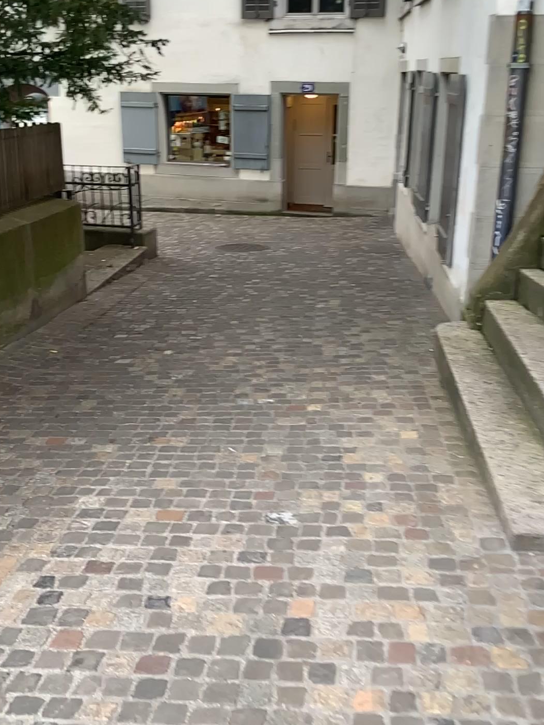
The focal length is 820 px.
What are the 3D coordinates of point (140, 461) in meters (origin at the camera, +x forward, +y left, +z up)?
(3.92, 0.63, -0.47)

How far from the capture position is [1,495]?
11.7 feet

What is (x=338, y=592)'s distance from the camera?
2798 millimetres

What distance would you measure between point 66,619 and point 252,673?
2.20 ft

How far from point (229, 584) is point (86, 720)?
2.44 ft

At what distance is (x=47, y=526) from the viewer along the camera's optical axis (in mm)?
3295

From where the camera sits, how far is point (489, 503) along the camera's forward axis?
3.40 meters

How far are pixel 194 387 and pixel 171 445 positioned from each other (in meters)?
0.92

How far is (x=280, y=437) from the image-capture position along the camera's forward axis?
4.17m

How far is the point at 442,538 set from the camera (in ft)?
10.2

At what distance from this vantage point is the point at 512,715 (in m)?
2.20

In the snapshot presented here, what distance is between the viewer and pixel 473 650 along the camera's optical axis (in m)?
2.47

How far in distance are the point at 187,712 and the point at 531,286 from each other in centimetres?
338

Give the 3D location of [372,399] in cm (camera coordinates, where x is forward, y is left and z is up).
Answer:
(470, -57, -21)

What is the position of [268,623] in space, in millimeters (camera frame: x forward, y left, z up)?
(2636, 12, -825)

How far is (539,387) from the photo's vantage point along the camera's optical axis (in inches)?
151
